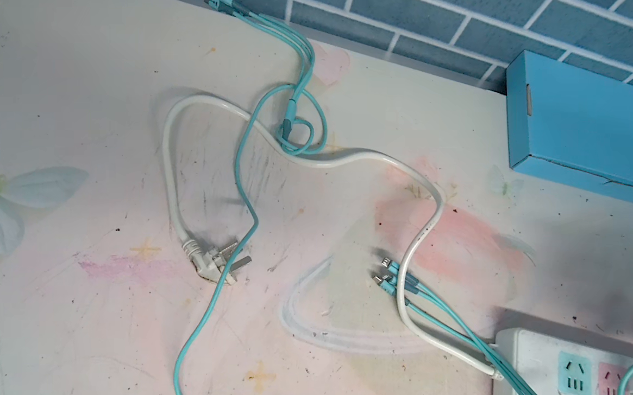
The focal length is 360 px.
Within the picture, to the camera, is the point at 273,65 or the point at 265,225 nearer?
the point at 265,225

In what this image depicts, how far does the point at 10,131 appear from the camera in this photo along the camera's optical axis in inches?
12.55

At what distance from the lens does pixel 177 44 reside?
38.5cm

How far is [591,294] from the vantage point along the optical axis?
36.7 cm

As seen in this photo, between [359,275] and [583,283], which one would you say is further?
[583,283]

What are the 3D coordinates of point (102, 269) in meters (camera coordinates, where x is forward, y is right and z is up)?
(0.285, -0.168, -0.055)

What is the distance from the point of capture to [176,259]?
29.9 centimetres

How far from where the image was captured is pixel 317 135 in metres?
0.375

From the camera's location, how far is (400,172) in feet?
1.237

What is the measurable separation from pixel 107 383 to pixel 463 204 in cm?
35.0

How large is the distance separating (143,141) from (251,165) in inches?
3.70

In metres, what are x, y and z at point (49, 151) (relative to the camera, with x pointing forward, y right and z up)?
(0.318, -0.220, 0.033)

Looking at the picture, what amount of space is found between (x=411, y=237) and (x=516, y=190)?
141 mm

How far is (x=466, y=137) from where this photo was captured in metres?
0.413

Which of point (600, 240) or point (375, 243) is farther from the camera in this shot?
point (600, 240)

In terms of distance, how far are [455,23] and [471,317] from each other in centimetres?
28.0

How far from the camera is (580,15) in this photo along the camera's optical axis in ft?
1.289

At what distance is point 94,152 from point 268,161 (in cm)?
14.5

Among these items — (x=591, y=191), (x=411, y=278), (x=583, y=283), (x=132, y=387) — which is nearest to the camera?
(x=132, y=387)

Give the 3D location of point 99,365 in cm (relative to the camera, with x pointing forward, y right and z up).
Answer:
(25.6, -16.1, -11.6)

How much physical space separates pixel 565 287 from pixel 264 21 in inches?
15.75

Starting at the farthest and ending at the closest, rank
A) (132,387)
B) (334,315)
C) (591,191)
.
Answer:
1. (591,191)
2. (334,315)
3. (132,387)

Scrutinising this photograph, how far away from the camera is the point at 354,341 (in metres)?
0.298
